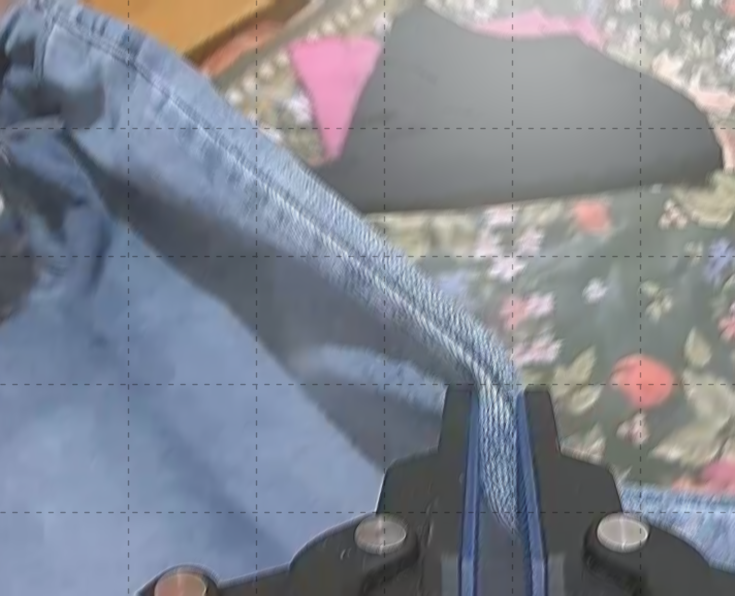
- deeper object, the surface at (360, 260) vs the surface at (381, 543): the surface at (360, 260)
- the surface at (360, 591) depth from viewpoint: 0.069 metres
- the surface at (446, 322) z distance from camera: 0.128 metres
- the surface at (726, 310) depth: 0.286 metres
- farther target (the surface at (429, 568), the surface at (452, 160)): the surface at (452, 160)
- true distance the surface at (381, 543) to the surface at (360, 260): 0.074 metres
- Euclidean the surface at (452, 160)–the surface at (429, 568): 0.296 metres
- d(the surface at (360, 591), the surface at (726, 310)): 0.284 metres
